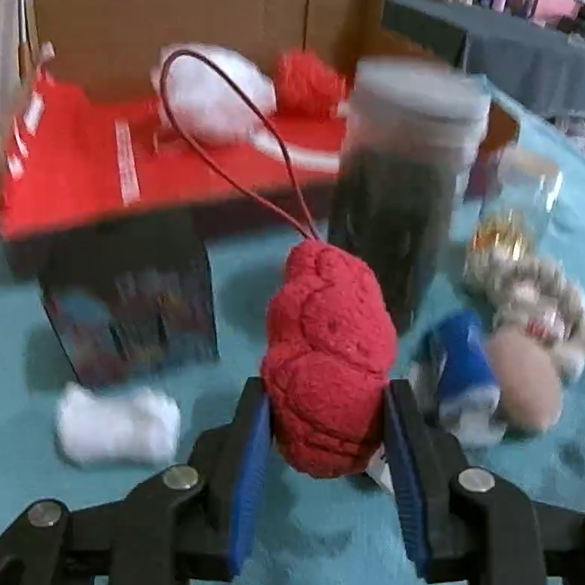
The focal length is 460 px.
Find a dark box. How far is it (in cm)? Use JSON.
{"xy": [130, 295], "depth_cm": 15.5}
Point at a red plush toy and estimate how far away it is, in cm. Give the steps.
Location: (327, 359)
Opposite edges: (265, 352), (392, 367)
Size in pixels = sqrt((392 - 265)^2 + (367 - 352)^2) = 128 px
Physical size ≈ 3.3 cm
Depth = focal length * physical size / size in pixels = 460 * 3.3 / 128 = 11.9 cm
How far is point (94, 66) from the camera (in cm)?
37.7
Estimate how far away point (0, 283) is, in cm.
23.1
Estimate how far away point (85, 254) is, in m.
0.16
